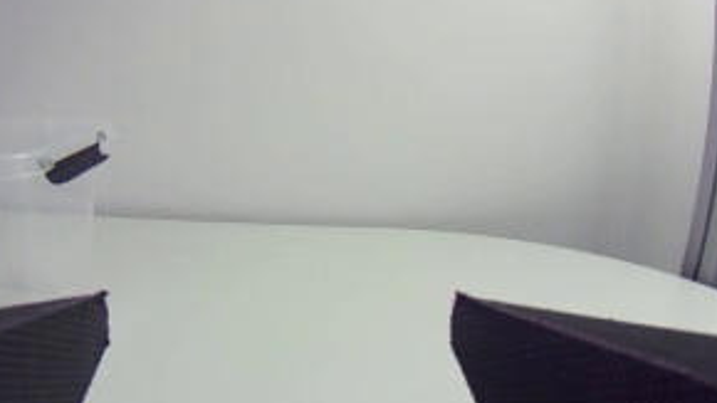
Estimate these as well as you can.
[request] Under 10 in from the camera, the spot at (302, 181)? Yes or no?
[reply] No
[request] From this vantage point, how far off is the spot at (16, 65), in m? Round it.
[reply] Looks like 0.70 m.
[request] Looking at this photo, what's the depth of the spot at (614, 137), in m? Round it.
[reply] About 0.84 m from the camera.
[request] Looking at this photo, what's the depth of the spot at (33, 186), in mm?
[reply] 350 mm.
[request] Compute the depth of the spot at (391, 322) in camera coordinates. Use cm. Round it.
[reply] It's roughly 53 cm from the lens.
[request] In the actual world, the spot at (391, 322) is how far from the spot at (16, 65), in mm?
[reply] Somewhere around 646 mm.
